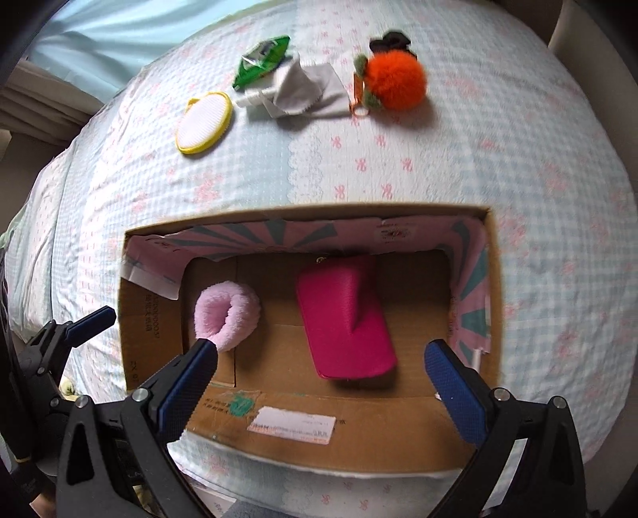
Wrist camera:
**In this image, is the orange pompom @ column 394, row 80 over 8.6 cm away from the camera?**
yep

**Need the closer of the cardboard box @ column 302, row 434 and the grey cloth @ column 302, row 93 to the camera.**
The cardboard box is closest.

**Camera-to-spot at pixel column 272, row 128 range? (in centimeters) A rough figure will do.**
Somewhere near 26 cm.

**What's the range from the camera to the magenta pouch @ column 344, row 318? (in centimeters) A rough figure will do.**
Roughly 18 cm.

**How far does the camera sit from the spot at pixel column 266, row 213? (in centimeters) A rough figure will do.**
It's roughly 15 cm from the lens.

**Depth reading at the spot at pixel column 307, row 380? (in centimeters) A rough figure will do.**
Close to 23 cm.

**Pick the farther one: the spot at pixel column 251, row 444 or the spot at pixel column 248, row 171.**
I'd go with the spot at pixel column 248, row 171.

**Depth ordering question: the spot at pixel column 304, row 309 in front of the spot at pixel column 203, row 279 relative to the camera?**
yep

